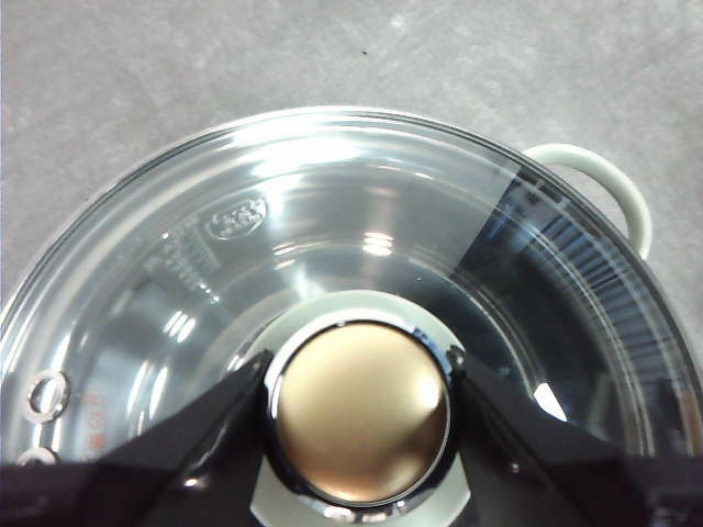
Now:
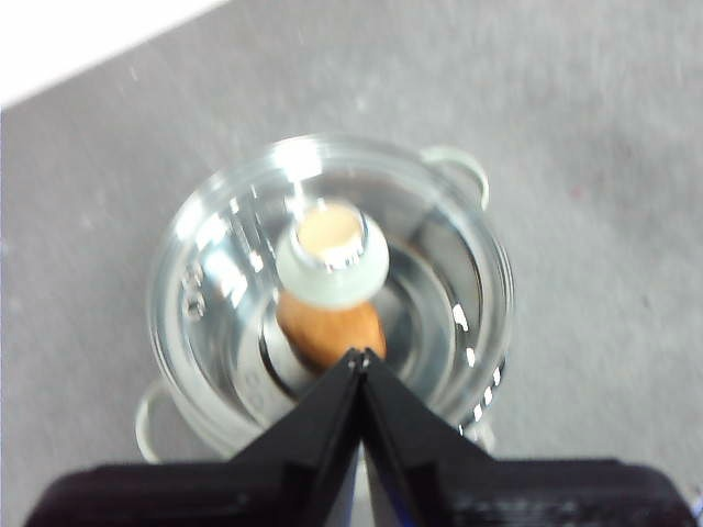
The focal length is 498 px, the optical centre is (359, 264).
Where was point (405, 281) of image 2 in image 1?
hidden
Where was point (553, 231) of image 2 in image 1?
[675, 262]
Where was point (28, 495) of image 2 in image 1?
out of view
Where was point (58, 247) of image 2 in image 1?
out of view
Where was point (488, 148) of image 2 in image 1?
[587, 117]
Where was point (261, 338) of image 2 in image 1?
hidden
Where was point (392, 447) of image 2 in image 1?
on the gripper
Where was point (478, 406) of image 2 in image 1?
out of view
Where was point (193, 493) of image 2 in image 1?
on the gripper
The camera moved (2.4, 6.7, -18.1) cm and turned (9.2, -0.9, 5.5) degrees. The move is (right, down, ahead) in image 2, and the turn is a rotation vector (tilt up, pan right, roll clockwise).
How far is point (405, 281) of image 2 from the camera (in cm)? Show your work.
Same point in image 1: hidden, so can't triangulate
Depth by eye ~ 45.5 cm
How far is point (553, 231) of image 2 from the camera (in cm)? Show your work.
Same point in image 1: (675, 262)
Lens distortion: small
Without the rotation = (675, 262) rotated by (-9.2, 0.9, -5.5) degrees = (691, 311)
Parallax in x = 691 - 553 = 138 px
Pixels from centre = 691 - 359 = 332 px
Depth = (focal length * move right - pixels from centre * move ahead) / parallax = (498 * 2.4 - 332 * (-18.1)) / 138 = (1195.2 - (-6009.2)) / 138 = 7204.4 / 138 = 52.2 cm
